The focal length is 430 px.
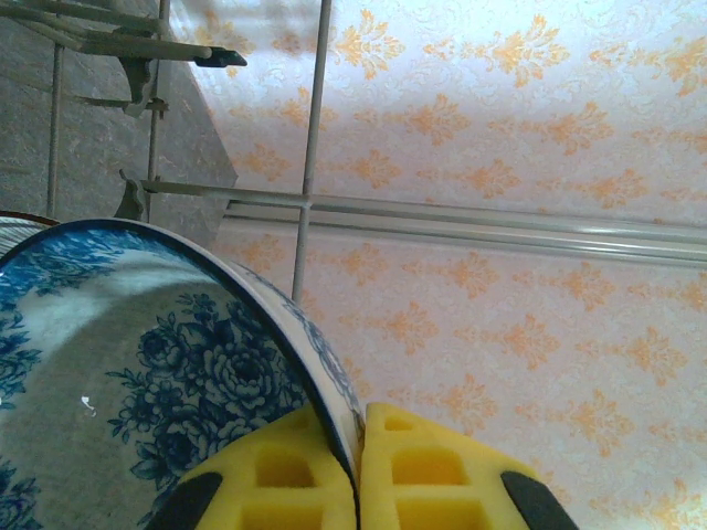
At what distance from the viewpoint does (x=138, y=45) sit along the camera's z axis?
0.645ft

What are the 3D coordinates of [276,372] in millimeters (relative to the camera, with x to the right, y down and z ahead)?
(-21, 29, 114)

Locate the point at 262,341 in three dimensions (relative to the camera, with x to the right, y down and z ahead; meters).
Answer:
(-0.025, 0.021, 0.114)

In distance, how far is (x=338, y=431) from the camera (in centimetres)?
6.8

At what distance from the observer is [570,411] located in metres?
0.412

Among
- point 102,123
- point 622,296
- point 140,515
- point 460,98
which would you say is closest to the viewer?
point 140,515

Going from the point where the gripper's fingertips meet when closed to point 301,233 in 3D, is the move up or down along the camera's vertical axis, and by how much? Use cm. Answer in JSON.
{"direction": "up", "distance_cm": 4.9}

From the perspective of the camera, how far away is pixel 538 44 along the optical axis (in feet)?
1.056

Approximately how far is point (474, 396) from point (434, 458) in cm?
38.2

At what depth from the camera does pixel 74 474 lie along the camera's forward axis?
0.119 metres

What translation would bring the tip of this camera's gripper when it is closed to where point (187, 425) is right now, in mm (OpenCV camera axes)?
(-50, 12, 31)

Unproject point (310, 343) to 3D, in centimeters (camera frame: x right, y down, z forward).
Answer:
(-0.8, 1.5, 7.7)

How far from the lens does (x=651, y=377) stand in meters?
0.421

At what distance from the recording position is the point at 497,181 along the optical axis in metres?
0.452

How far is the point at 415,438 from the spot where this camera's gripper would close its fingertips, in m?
0.023

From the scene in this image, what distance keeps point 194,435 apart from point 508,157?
38.7cm

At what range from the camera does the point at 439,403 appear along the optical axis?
0.424 meters

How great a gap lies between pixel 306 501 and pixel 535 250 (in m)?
0.482

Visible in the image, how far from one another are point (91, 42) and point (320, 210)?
0.326 meters

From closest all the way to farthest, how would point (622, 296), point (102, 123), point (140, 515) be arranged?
point (140, 515)
point (102, 123)
point (622, 296)

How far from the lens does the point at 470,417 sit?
0.416 meters

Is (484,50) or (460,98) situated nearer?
(484,50)

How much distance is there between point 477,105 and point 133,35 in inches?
10.90

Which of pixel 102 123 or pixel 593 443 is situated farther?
pixel 593 443

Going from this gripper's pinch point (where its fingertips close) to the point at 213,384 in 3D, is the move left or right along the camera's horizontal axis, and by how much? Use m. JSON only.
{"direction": "left", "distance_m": 0.041}

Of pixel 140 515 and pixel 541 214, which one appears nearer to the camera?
pixel 140 515

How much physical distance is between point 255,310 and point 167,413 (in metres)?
0.075
